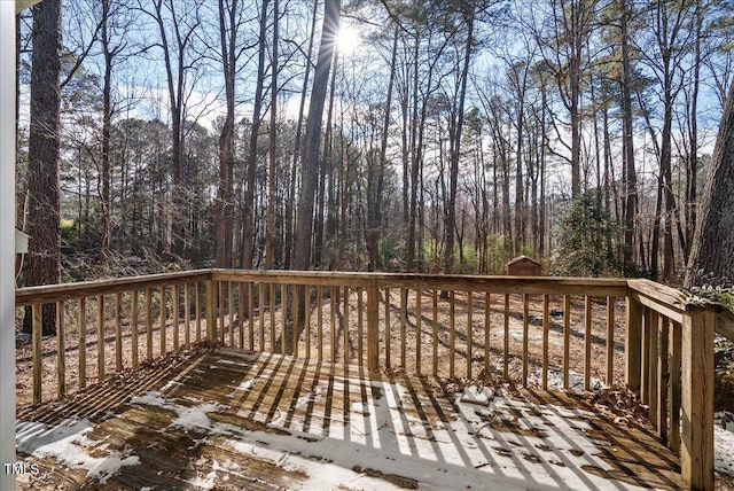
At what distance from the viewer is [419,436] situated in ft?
7.29

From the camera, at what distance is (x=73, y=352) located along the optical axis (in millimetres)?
5355

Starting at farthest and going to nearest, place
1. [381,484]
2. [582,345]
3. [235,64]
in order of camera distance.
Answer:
[235,64] > [582,345] > [381,484]

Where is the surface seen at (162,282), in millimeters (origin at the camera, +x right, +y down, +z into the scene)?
(-1955, 356, 3467)

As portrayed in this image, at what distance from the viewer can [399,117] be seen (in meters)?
14.8

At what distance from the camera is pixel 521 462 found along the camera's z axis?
6.37ft

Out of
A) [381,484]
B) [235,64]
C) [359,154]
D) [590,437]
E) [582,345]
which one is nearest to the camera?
[381,484]

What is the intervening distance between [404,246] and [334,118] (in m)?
6.43

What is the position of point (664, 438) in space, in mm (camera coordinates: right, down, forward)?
(1747, 1135, 2131)

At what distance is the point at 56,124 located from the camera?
5754 millimetres

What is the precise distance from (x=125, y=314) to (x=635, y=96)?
653 inches

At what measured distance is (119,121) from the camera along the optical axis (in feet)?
36.9

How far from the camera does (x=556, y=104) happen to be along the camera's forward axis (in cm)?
1302

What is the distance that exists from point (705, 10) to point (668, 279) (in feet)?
24.0

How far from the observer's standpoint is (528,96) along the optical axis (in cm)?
1445

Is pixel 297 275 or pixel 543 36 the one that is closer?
pixel 297 275

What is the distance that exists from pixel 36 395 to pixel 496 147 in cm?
1790

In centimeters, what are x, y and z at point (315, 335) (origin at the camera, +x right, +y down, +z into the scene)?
(-98, 173, 699)

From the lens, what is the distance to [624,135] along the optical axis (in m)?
10.8

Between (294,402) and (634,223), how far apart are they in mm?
12545

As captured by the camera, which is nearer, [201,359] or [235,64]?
[201,359]

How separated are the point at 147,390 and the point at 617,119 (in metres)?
16.3
